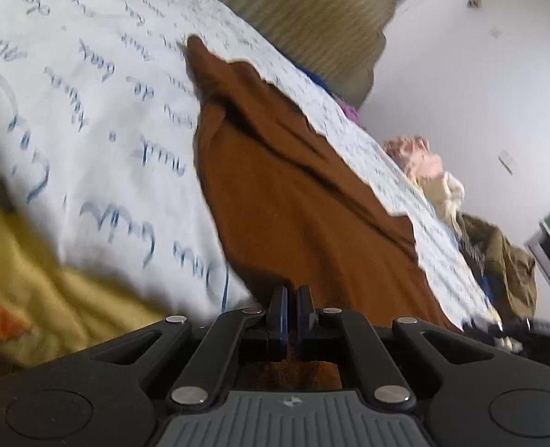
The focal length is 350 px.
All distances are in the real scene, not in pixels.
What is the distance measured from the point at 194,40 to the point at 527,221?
8.880ft

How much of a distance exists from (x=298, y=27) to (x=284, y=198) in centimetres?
165.5

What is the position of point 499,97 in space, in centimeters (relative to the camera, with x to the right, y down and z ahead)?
(178.2, -99.8, 218.8)

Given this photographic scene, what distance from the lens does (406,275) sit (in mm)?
414

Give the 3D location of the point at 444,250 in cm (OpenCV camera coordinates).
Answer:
(43.4, 7.4, 81.1)

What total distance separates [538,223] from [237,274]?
278.2cm

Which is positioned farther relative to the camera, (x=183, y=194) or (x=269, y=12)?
(x=269, y=12)

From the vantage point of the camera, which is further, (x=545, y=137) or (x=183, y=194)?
(x=545, y=137)

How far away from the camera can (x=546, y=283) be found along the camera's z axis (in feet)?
6.69

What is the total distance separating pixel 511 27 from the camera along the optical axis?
2047 mm

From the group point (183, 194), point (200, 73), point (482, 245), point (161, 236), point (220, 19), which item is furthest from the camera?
point (482, 245)

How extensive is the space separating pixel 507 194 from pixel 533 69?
1.08 m

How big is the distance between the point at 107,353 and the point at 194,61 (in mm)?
335

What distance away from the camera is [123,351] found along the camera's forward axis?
0.07 metres

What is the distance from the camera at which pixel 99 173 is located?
14.7cm

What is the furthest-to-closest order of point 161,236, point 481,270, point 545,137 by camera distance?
point 545,137 > point 481,270 > point 161,236

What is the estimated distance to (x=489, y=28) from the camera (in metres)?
2.16

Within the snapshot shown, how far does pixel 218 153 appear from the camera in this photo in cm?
25.3

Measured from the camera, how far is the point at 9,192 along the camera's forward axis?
0.10 metres

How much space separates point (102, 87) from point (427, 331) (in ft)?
0.72

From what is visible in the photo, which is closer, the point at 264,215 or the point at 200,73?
the point at 264,215

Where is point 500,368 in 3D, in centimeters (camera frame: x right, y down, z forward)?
(4.7, 3.1, 5.7)

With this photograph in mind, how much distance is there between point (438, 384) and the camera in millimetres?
61
